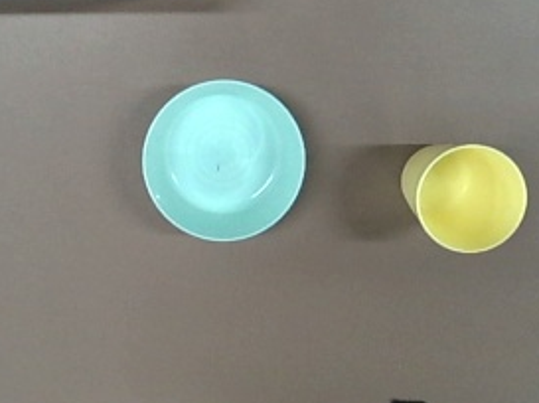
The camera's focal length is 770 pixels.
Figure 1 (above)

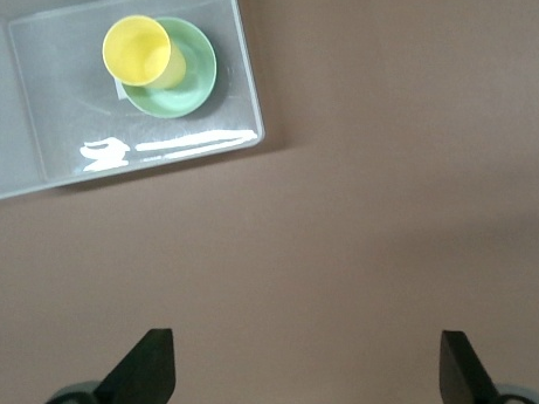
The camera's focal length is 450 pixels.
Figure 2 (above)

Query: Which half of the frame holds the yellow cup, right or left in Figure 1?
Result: right
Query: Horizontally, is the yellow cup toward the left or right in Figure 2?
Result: left
